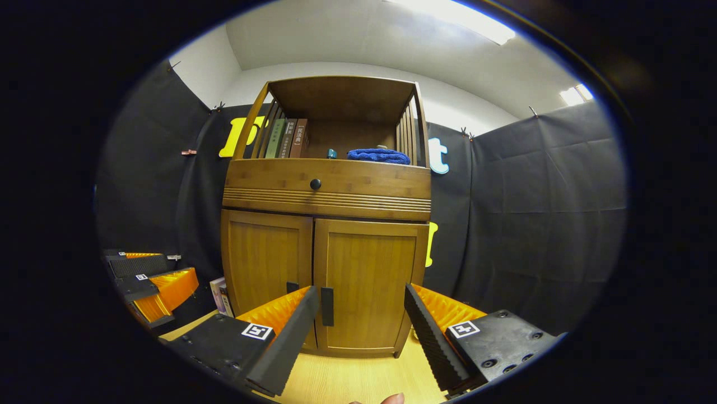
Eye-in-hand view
Query: Range to the point at 466,319?
Result: 2.8 inches
Query: Say which is more distant from the camera: the point at 459,299 or the point at 468,123.
Result: the point at 468,123
Query: Need depth of the point at 409,240 from the camera.
Result: 16.1 inches
